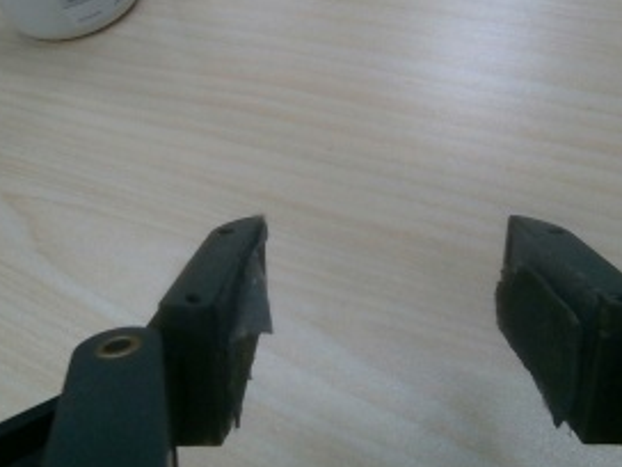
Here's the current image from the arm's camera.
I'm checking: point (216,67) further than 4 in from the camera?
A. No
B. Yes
B
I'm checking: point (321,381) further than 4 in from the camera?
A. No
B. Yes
B
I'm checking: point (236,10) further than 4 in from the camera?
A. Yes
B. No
A
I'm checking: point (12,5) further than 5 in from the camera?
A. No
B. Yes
B
